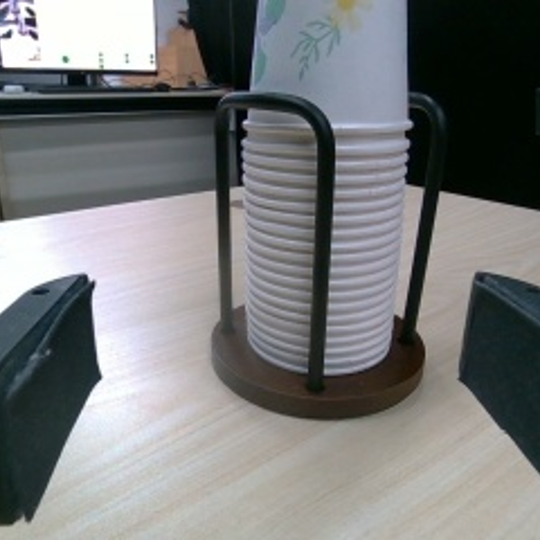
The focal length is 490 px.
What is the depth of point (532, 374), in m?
0.073
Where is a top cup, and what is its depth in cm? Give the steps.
Location: (329, 59)
Opposite edges: (253, 63), (406, 63)
Size in the image = 406 - 253 = 153 px
Real size ~ 6.0 cm
Depth = focal length * real size / size in the image = 490 * 6.0 / 153 = 19.2 cm
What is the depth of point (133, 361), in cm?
25.0
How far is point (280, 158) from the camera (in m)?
0.192
